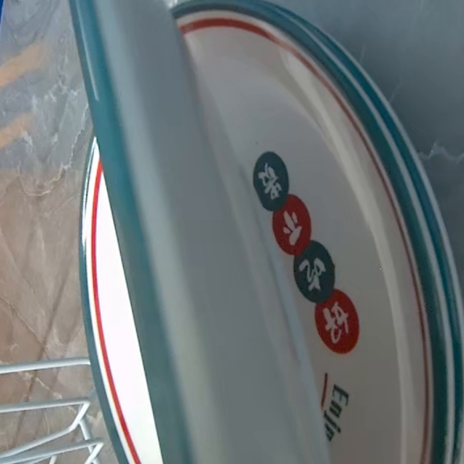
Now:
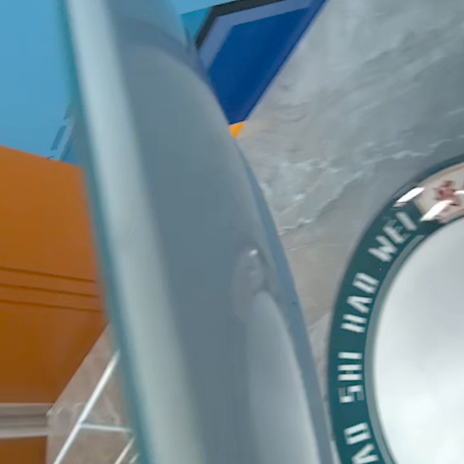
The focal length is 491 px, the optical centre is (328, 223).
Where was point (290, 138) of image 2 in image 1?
[32, 66]
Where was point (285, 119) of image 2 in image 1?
[23, 42]
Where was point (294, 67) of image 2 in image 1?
out of view
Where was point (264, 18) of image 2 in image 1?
out of view
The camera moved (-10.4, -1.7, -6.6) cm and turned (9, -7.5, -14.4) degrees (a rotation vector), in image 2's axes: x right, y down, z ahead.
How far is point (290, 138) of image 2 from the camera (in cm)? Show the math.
Match in image 1: (32, 66)
Lens distortion: small, but non-square pixels can throw off triangulation
Depth by eye: about 45.9 cm
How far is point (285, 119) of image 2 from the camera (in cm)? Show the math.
Match in image 1: (23, 42)
Lens distortion: small, but non-square pixels can throw off triangulation
Depth by eye: about 47.2 cm
